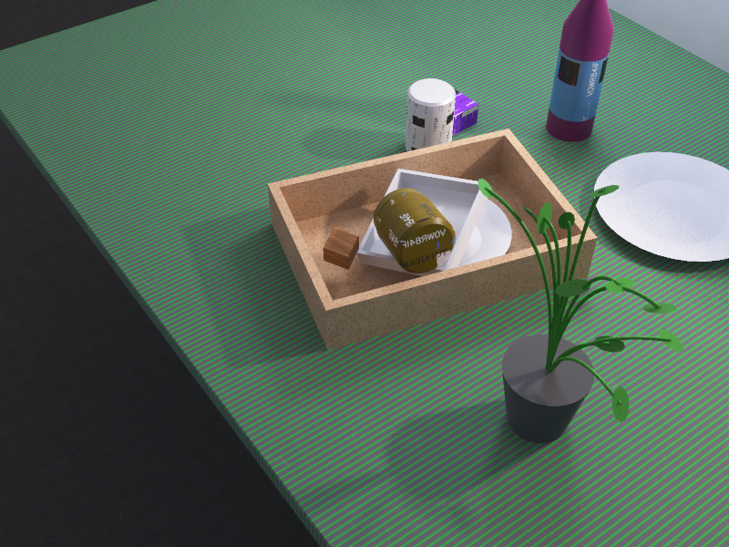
how much further back is the can seen at <429, 114> compared to the jar seen at <414, 231> Answer: 0.8ft.
Where along the depth axis is the plate seen at <669, 205>, counting from the camera? Answer: 4.4ft.
Where along the depth axis is the block seen at <341, 248>, counting from the camera? Answer: 3.9ft.
distance from camera to pixel <714, 202>? Answer: 4.5ft.
Check: pixel <435, 316> nearer than 2ft to camera? Answer: No.
Tell me how far into the scene pixel <87, 405> sits, measured from the camera. Answer: 6.2ft.
distance camera pixel <728, 64> Answer: 5.3ft.
Is pixel <646, 170> located more distant from the camera compared to pixel <457, 253>? Answer: Yes.
